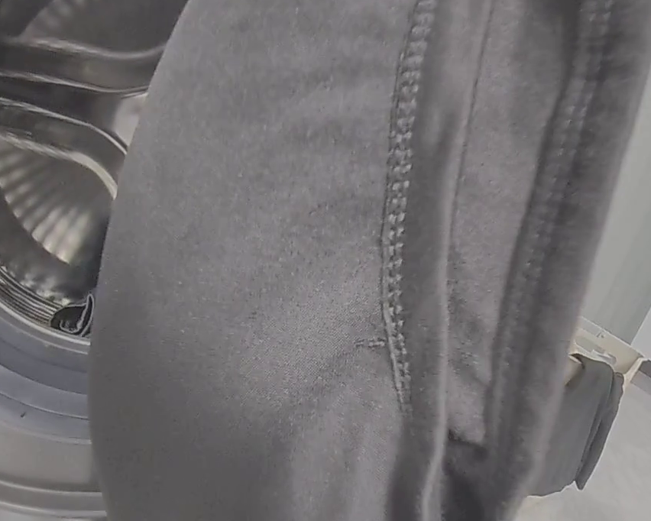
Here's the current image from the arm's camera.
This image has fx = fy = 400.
The range from the camera to the surface at (x=608, y=401) is 47.1 centimeters.
The camera is separated from the surface at (x=616, y=487) by 68.4 centimeters.
The real-world distance between the surface at (x=608, y=401) and the surface at (x=578, y=441) is approximately 8.6 centimeters.
Comparing the surface at (x=621, y=513) with the surface at (x=578, y=441), the object at greater depth is the surface at (x=621, y=513).
The estimated depth of the surface at (x=591, y=494) from the camera is 65.5 centimeters.
Relative to the camera, the surface at (x=616, y=235) sits at a depth of 140.2 centimeters.
